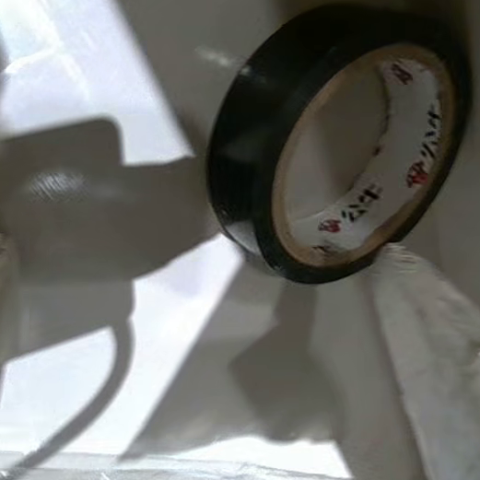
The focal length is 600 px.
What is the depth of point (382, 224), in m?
0.158
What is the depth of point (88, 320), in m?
0.150
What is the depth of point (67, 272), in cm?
14.0
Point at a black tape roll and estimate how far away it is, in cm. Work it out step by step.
Position in the image: (342, 39)
Edges: (270, 266), (397, 13)
Apparent size = sqrt((397 - 270)^2 + (266 - 13)^2) = 283 px
True size: about 6.0 cm
Distance from the camera = focal length * true size / apparent size = 600 * 6.0 / 283 = 12.7 cm
